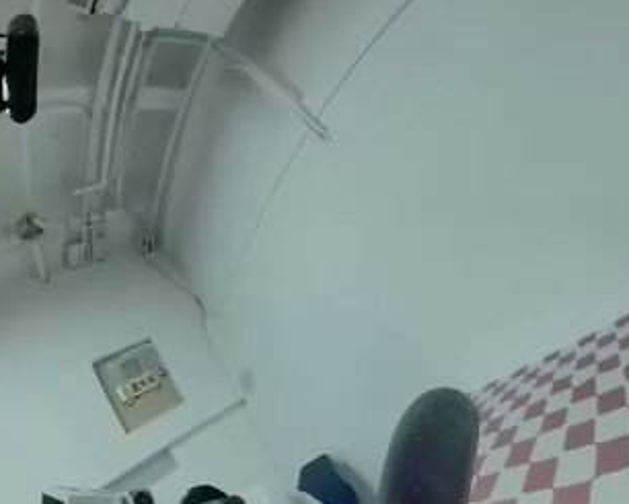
Looking at this photo, what's the depth of the spot @ (426,482)?
=> 3.3 inches
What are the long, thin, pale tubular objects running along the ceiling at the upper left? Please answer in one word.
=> Pipes
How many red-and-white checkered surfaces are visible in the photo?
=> There is one red-and-white checkered surface visible.
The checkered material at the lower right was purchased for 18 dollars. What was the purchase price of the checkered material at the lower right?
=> 18 dollars
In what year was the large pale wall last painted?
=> The photo does not show when the wall was last painted, so this cannot be determined.
